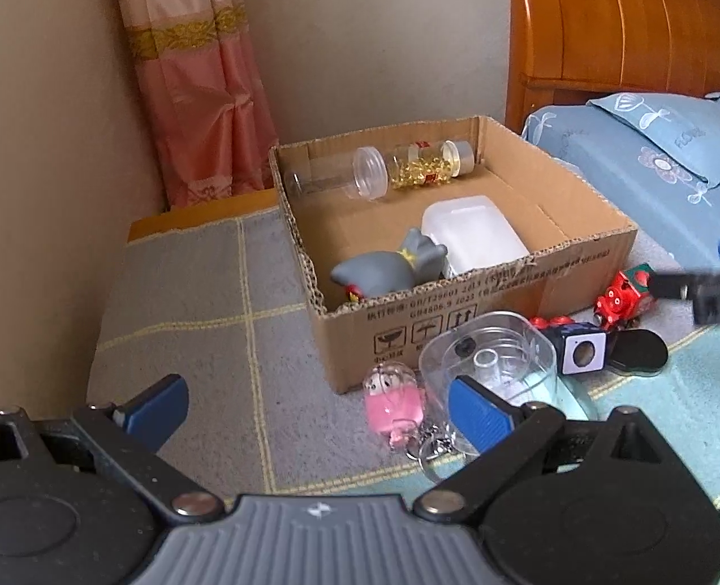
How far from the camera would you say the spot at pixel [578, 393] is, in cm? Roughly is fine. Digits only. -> 24
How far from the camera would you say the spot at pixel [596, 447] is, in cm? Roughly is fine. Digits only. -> 8
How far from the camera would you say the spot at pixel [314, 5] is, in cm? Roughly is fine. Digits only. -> 85
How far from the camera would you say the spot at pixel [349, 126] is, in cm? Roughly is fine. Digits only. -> 109
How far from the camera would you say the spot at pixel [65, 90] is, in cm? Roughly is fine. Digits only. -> 37
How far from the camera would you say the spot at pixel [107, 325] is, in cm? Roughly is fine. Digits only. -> 32
